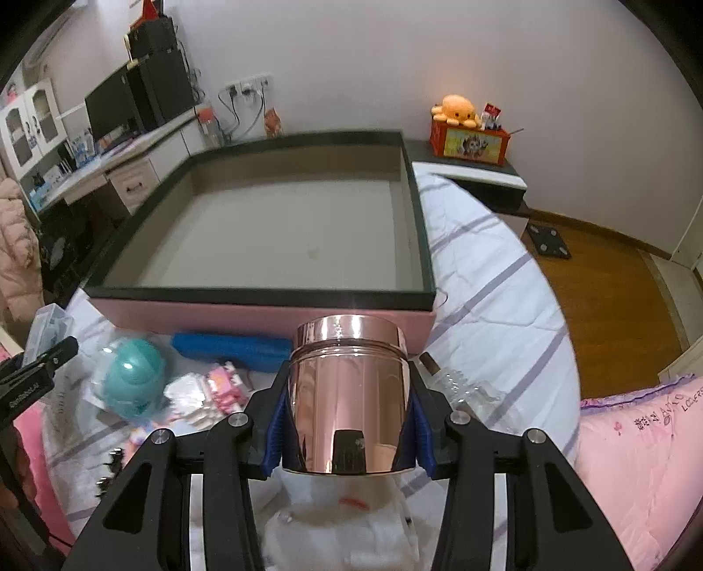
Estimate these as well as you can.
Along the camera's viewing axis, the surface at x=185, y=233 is 257 mm out.
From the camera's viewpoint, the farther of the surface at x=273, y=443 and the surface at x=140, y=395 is the surface at x=140, y=395.
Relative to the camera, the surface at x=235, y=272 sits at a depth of 213 mm.
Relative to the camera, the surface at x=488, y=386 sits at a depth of 144 mm.
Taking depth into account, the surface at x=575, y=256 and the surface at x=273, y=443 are 1736 mm apart.
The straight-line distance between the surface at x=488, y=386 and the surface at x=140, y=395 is 222 mm.
